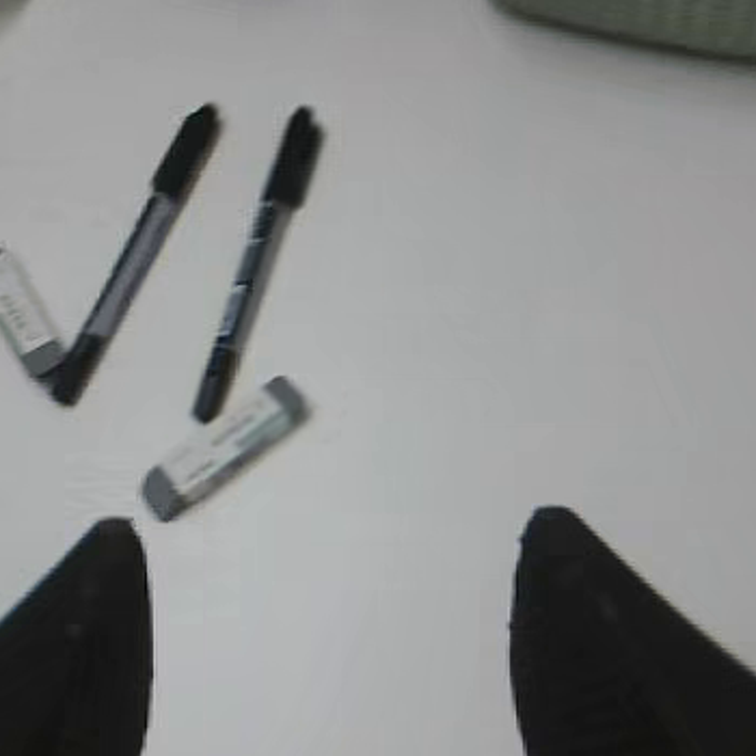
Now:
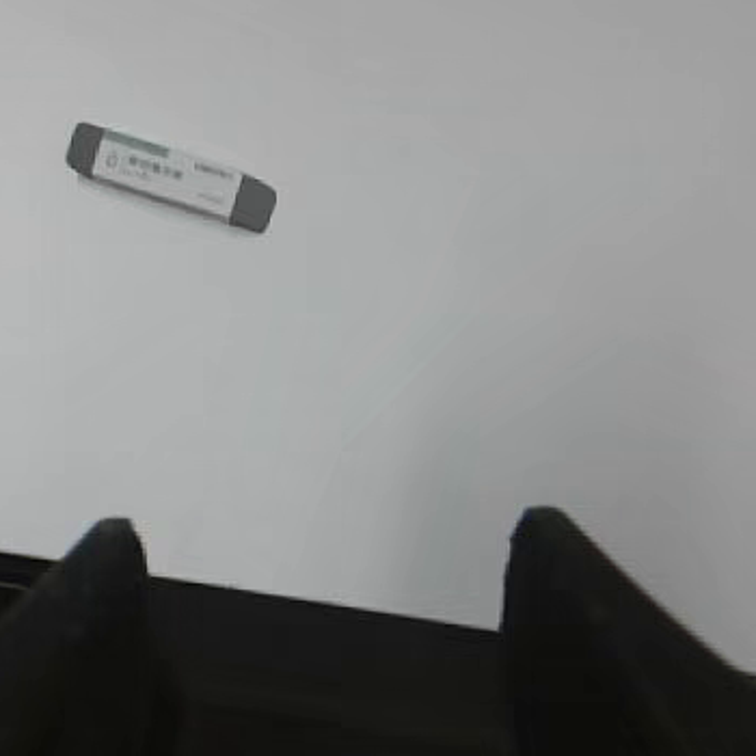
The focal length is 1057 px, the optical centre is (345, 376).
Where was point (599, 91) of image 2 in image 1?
out of view
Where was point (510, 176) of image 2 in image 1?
out of view
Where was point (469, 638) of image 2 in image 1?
out of view
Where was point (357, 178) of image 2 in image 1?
hidden
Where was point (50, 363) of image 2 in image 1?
out of view
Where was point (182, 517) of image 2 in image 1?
out of view
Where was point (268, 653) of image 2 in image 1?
out of view
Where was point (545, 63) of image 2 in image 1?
out of view
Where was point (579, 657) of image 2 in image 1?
on the gripper
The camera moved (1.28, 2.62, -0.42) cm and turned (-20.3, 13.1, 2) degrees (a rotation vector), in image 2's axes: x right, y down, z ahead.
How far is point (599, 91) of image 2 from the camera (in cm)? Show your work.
In image 1: out of view, so can't triangulate
Estimated depth ≈ 34.5 cm
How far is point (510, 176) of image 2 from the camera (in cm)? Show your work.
In image 1: out of view, so can't triangulate
Estimated depth ≈ 34.0 cm
